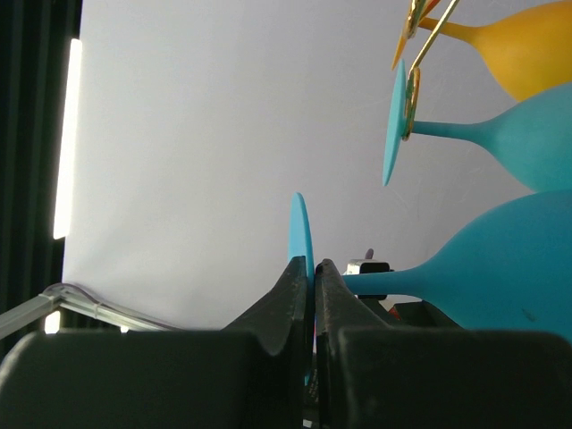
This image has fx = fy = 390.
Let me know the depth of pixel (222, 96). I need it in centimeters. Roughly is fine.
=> about 72 centimeters
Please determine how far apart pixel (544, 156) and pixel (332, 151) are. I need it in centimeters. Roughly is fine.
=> about 52 centimeters
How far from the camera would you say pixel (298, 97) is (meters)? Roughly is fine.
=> about 0.70 meters
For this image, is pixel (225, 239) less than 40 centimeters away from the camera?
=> no
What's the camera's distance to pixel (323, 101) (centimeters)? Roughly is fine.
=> about 69 centimeters
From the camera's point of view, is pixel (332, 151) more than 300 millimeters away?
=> yes
